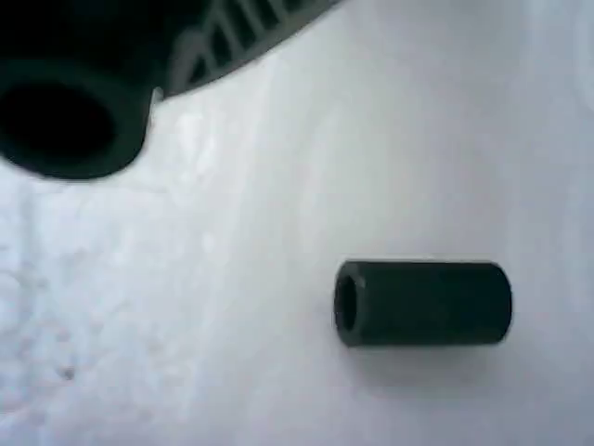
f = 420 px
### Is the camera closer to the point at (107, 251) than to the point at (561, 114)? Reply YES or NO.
YES.

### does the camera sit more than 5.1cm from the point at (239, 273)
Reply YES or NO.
YES.

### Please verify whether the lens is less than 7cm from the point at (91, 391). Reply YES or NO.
NO.

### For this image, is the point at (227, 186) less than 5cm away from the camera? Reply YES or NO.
NO.

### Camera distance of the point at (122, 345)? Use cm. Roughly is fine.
9cm.

